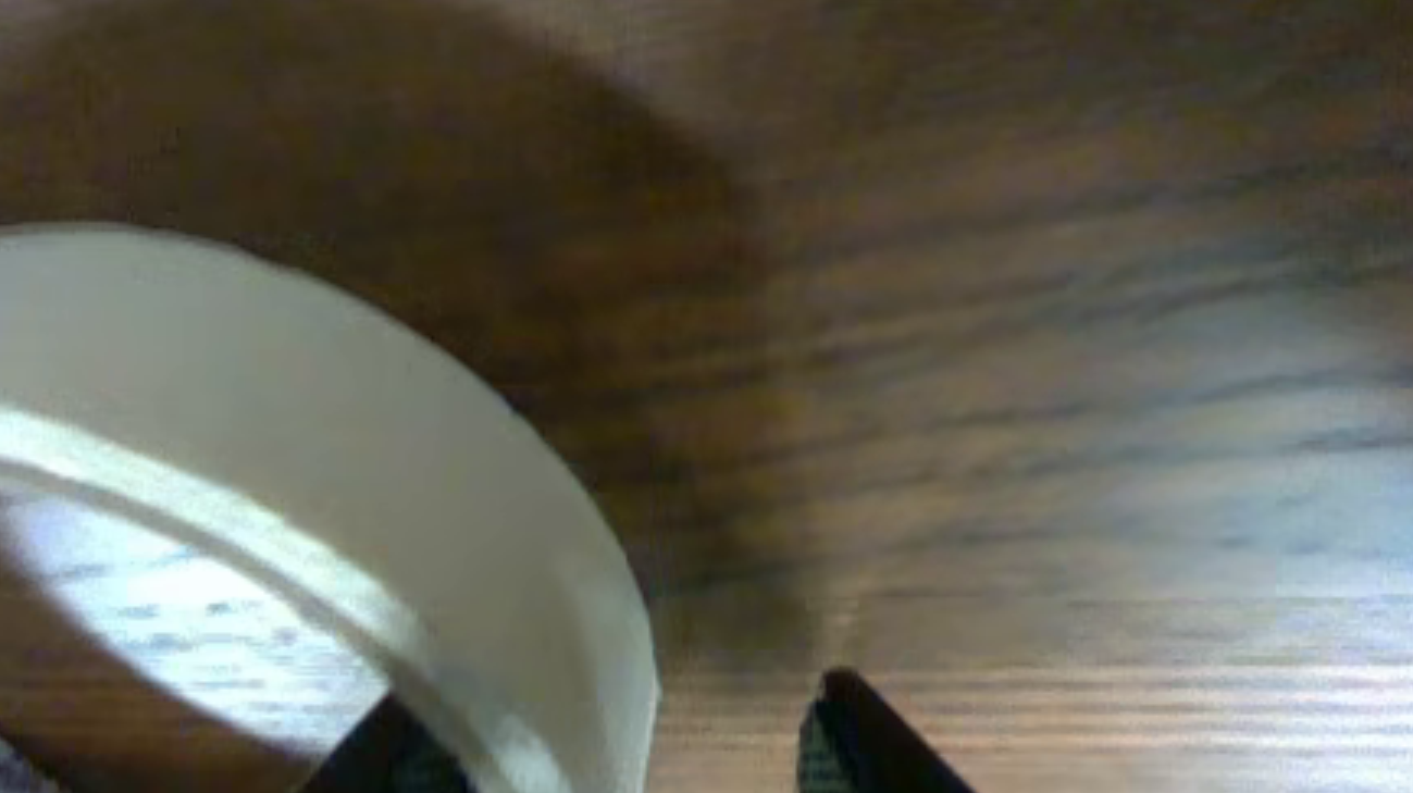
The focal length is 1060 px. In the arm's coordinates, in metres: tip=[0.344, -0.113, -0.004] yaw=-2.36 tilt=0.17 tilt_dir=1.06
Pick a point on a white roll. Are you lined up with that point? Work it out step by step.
White roll: at (102, 367)
Going straight down, the gripper lands at: (640, 726)
Offset right in the picture ~ -0.033 m
Offset up in the picture ~ 0.040 m
Picture right, in the arm's axes = (cos(yaw), sin(yaw)) = (cos(-2.36), sin(-2.36)) = (-0.710, -0.704)
Picture up, in the arm's axes = (-sin(yaw), cos(yaw)) = (0.704, -0.710)
Move = offset right * picture right + offset up * picture up = -0.033 * (-0.710, -0.704) + 0.040 * (0.704, -0.710) = (0.052, -0.005) m
Target = tip + move = (0.344, -0.113) + (0.052, -0.005) = (0.396, -0.118) m
Length of the move = sqrt(0.052**2 + (-0.005)**2) = 0.052 m
Lined up (within 0.02 m)? 0.052 >= 0.02, so no
